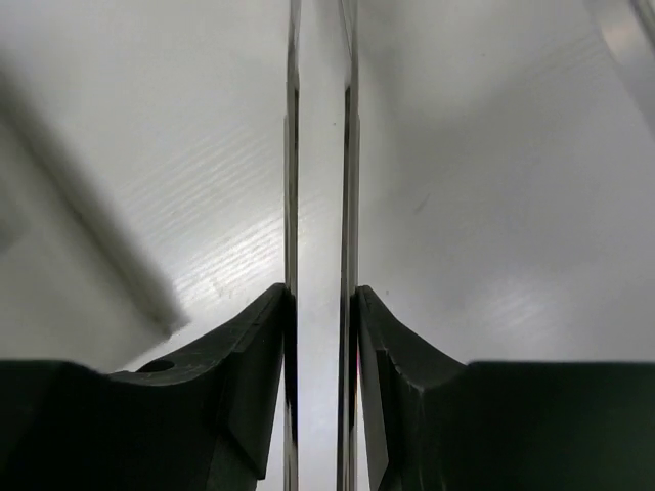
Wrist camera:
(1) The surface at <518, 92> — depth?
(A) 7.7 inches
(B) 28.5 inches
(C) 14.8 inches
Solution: A
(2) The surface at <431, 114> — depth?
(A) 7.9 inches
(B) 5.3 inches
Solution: A
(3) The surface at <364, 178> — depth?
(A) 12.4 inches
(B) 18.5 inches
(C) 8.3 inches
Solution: C
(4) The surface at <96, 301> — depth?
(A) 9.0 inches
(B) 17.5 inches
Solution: A
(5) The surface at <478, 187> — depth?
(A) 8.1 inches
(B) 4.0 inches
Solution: A
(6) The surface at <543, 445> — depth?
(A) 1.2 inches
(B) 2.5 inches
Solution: A
